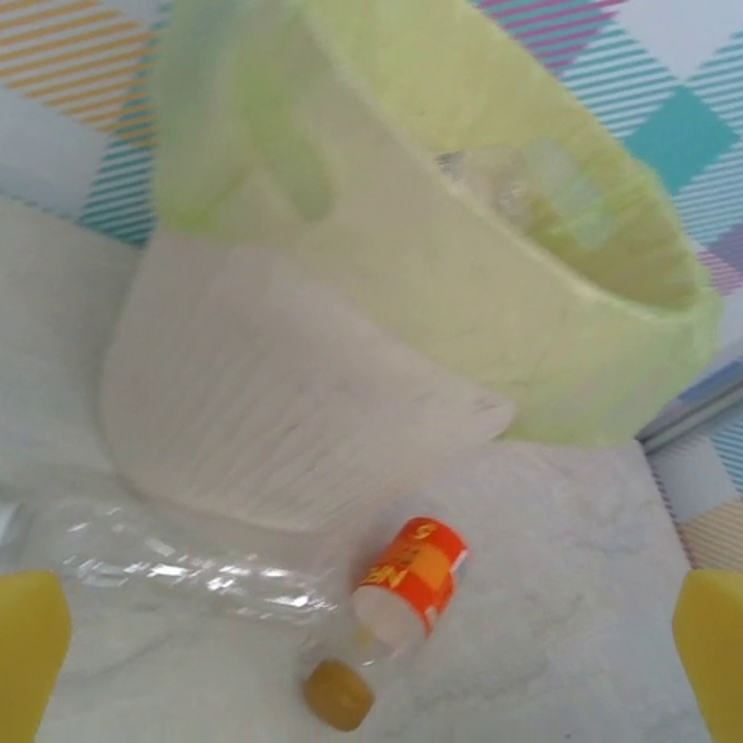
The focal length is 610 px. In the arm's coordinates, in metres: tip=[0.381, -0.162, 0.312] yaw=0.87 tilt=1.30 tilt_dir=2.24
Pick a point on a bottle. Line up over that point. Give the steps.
Bottle: pixel (362, 649)
Spot straight below the gripper: below the picture
Offset right in the picture ≈ 0.169 m
Offset up in the picture ≈ 0.103 m
Picture right, in the arm's axes = (cos(yaw), sin(yaw)) = (cos(0.87), sin(0.87)) = (0.645, 0.764)
Picture up, in the arm's axes = (-sin(yaw), cos(yaw)) = (-0.764, 0.645)
Move = offset right × picture right + offset up × picture up = 0.169 × (0.645, 0.764) + 0.103 × (-0.764, 0.645) = (0.030, 0.196) m
Target = tip + move = (0.381, -0.162) + (0.030, 0.196) = (0.411, 0.034) m
Length of the move = √(0.030² + 0.196²) = 0.198 m
Lined up before the move (within 0.02 m)? 0.198 ≥ 0.02, so no
